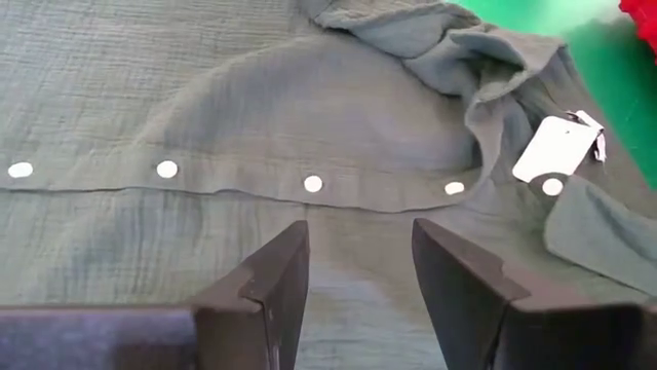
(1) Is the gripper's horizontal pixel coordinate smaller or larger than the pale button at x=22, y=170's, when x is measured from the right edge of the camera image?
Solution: smaller
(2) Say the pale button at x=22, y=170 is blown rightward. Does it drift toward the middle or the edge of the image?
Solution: the middle
